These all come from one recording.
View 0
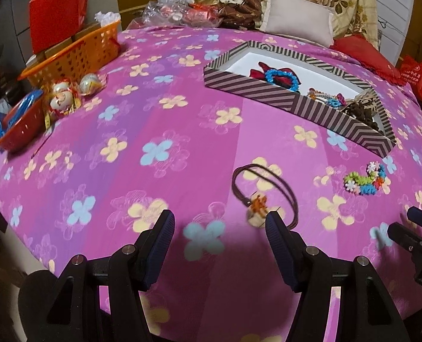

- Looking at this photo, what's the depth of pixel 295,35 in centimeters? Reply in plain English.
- Approximately 66 cm.
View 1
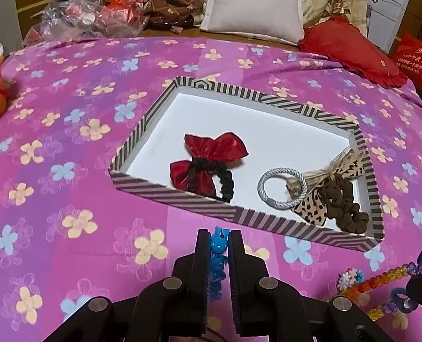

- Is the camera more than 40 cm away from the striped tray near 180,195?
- Nope
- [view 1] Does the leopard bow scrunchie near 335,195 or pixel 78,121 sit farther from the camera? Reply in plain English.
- The farther one is pixel 78,121.
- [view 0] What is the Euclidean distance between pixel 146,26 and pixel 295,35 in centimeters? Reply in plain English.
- They're about 72 cm apart.
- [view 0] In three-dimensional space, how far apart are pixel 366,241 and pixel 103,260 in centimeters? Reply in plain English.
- I get 23 cm.
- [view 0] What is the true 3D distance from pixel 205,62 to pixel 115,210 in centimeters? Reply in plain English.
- Just about 34 cm.
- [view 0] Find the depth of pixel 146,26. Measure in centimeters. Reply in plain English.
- Its depth is about 62 cm.
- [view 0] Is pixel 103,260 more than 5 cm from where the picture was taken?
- Yep
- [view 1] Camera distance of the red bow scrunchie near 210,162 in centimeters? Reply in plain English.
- The red bow scrunchie near 210,162 sits about 28 cm away.
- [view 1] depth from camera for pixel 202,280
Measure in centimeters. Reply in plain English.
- Roughly 8 cm from the viewpoint.
